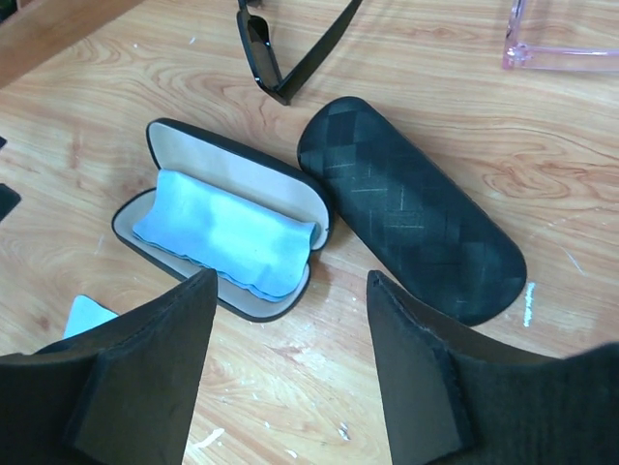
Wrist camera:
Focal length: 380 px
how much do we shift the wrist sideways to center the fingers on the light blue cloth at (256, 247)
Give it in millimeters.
29 mm to the left

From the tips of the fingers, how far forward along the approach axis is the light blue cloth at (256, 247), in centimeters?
8.3 cm

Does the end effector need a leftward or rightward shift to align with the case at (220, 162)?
Left

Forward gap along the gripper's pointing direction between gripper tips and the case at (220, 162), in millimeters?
131 mm

